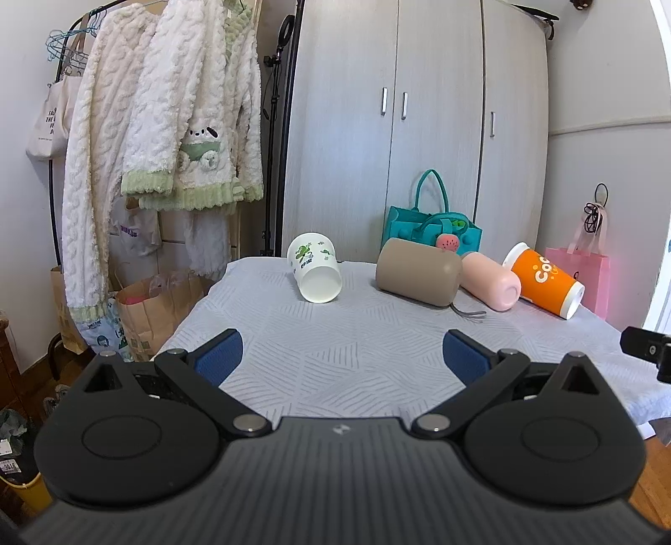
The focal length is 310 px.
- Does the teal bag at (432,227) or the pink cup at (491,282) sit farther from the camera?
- That would be the teal bag.
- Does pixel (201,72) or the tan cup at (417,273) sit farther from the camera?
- That would be pixel (201,72).
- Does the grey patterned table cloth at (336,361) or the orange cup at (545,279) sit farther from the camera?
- That would be the orange cup.
